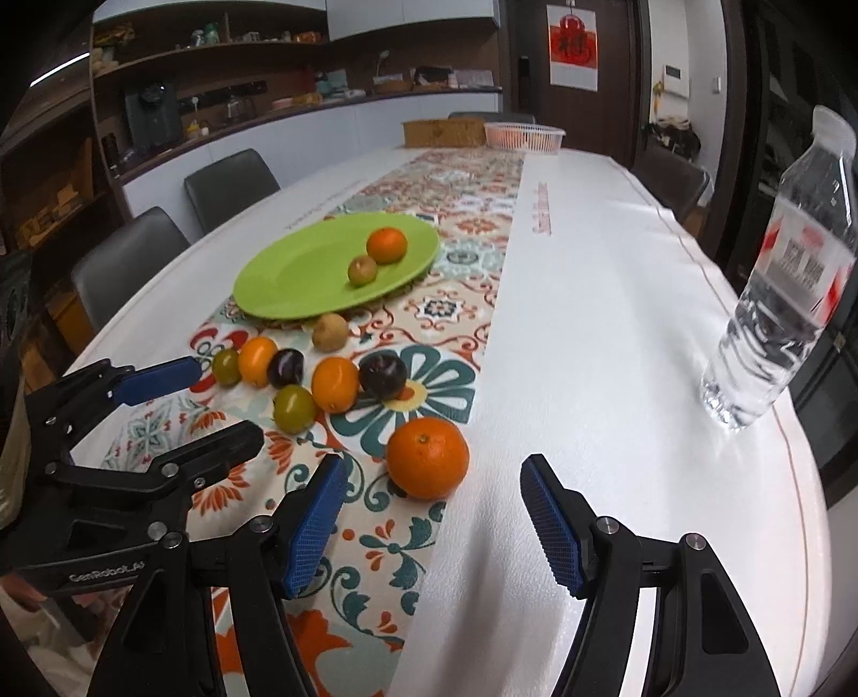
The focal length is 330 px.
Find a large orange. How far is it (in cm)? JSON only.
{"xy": [385, 245], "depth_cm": 29.6}
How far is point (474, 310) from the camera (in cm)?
26.0
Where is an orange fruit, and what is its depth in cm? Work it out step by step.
Location: (427, 451)
Edges: (386, 458), (468, 458)
Span in the image = 468 - 386 = 82 px
Physical span ≈ 3.8 cm
Depth = focal length · physical span / span in the image = 330 · 3.8 / 82 = 15.3 cm
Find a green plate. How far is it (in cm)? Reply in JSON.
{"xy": [299, 276], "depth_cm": 31.6}
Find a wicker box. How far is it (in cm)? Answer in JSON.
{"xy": [433, 132], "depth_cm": 85.8}
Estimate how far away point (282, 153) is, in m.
1.152
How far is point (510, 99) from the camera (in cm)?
154.2
